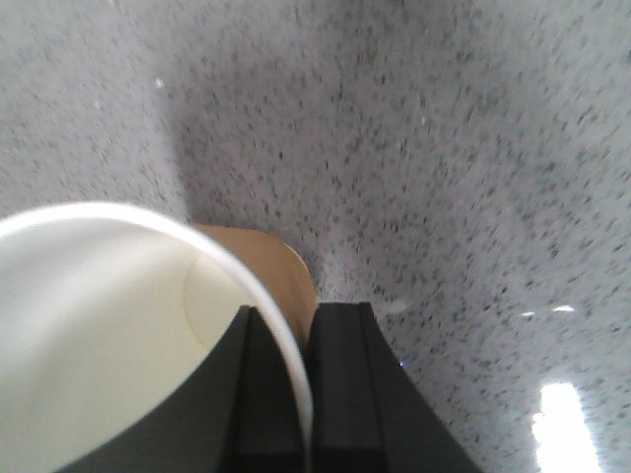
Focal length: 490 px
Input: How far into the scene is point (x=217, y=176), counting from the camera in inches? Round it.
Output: 10
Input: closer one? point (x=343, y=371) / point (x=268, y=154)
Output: point (x=343, y=371)
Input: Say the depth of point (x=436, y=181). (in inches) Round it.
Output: 8
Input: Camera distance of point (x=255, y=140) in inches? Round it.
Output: 9
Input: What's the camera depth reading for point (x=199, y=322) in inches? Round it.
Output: 7
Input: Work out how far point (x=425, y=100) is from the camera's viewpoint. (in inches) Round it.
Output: 8
